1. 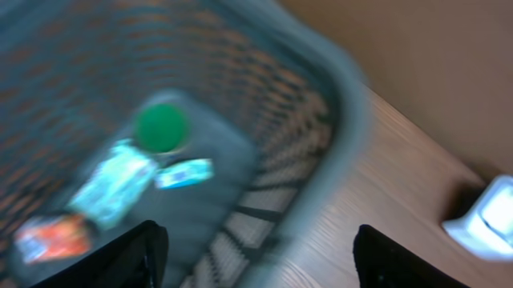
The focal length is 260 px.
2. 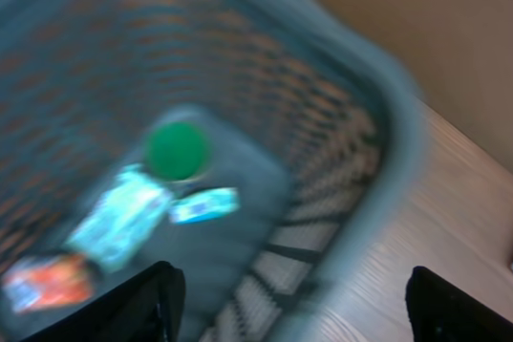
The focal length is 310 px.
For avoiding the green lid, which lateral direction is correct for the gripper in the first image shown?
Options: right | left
right
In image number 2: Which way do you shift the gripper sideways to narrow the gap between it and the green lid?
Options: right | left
left
